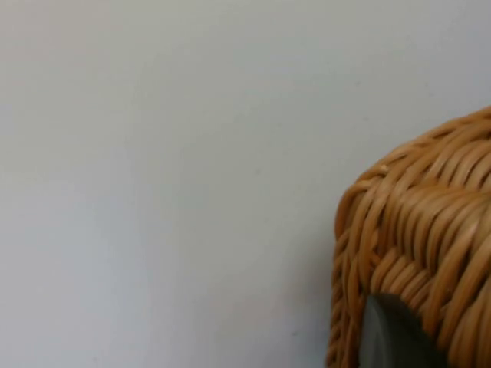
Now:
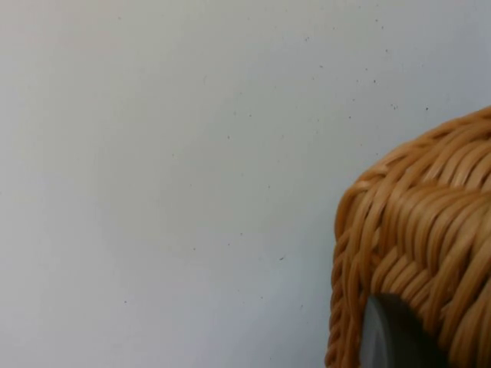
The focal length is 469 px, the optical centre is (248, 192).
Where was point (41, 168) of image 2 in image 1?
[23, 158]
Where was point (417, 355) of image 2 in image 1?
on the gripper
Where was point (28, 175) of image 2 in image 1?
[4, 163]
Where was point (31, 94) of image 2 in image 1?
[35, 60]
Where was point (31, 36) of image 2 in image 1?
out of view
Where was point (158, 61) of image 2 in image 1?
[198, 61]
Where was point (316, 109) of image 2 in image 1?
[359, 161]
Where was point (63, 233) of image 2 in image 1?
[31, 252]
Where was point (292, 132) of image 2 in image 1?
[330, 182]
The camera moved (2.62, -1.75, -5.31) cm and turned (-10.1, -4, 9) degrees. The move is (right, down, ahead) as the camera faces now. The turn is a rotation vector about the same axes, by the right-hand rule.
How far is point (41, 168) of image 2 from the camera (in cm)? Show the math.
Same point in image 1: (23, 158)
Lens distortion: small
Without the rotation = (23, 158) rotated by (10.1, 4, -9) degrees = (49, 109)
Disparity in y = 109 − 168 = -59 px
Pixels from centre = 109 − 192 = -83 px
Depth = (focal length × move down − pixels from centre × move ahead) ÷ disparity = (469 × (-1.75) − (-83) × (-5.31)) ÷ (-59) = (-820.75 − 440.73) ÷ (-59) = -1261.48 ÷ (-59) = 21.4 cm
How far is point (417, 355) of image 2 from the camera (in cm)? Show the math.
Same point in image 1: it moves with the camera, so can't triangulate
Depth by eye ≈ 8.7 cm
